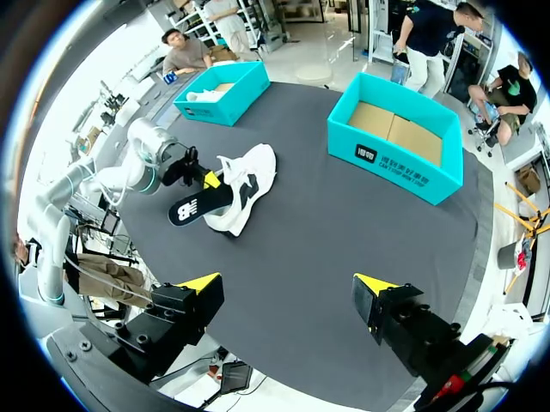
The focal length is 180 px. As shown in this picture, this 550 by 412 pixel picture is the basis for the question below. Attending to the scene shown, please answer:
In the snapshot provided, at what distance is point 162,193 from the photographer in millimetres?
621

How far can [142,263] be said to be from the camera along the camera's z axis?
1.458 m

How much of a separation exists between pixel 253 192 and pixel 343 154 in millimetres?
272

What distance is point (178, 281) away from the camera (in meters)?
0.485

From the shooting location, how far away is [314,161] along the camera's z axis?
51.5cm

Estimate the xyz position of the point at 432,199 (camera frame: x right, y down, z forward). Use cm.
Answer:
(40.2, -3.3, 38.6)

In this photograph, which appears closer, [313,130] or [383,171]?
[383,171]

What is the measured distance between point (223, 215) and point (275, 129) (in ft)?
1.167

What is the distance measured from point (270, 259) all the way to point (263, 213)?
0.129m

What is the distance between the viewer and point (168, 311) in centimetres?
5.8

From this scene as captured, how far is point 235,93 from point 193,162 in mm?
360

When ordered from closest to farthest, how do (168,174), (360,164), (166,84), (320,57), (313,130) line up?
1. (168,174)
2. (360,164)
3. (313,130)
4. (166,84)
5. (320,57)

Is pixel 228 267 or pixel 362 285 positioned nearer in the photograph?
pixel 362 285

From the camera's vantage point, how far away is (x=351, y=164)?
489 mm

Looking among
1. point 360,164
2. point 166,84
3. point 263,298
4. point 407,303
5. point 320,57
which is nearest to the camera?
point 407,303

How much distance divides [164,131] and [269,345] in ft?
2.157

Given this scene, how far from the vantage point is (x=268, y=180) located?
0.503 meters

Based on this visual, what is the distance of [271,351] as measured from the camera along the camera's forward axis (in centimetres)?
37.4

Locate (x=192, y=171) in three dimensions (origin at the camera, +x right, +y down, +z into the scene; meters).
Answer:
(-0.252, -0.105, 0.417)

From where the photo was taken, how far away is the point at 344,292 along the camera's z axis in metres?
0.393

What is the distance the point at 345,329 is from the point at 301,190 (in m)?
0.387

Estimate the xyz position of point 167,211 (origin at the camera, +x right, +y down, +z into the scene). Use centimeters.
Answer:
(-46.6, 0.1, 58.3)

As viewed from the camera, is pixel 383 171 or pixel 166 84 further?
pixel 166 84
